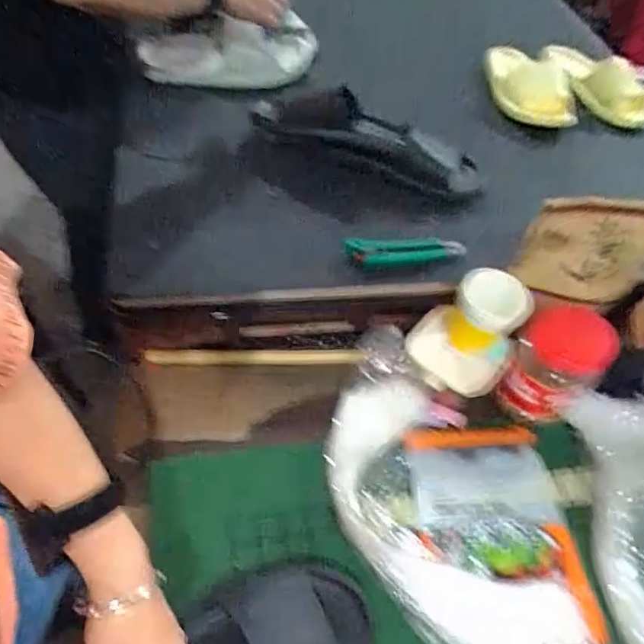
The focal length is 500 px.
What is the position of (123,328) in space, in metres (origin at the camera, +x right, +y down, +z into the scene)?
(-0.254, 0.010, 0.628)

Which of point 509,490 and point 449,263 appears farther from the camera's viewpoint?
point 449,263

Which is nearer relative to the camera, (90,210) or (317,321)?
(317,321)

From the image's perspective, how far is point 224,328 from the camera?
2.149ft

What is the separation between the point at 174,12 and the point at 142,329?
1.794ft

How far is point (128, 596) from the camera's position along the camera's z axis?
31.3 centimetres

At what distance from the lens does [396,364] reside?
0.64m

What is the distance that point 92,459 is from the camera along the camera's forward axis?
1.084 ft

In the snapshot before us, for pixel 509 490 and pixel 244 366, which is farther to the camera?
pixel 244 366

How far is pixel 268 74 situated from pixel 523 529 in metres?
0.84

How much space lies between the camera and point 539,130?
96.2 centimetres

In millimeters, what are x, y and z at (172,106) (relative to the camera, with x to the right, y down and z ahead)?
(-270, -379, 937)

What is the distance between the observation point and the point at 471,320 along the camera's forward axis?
601mm

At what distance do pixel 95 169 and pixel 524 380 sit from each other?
28.94 inches

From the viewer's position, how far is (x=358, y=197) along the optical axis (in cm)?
79.0

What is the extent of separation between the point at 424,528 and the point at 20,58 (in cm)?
83.4

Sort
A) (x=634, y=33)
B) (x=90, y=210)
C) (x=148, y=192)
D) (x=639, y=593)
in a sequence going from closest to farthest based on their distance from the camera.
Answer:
(x=639, y=593) < (x=148, y=192) < (x=90, y=210) < (x=634, y=33)

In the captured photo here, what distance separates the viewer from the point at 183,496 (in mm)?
646

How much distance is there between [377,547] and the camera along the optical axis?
0.47 metres

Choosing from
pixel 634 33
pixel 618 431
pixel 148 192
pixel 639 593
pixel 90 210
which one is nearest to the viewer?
pixel 639 593

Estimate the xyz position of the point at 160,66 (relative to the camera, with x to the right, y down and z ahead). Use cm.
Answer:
(-27.6, -42.6, 89.4)

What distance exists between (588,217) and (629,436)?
0.27m

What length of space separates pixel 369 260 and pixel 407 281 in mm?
57
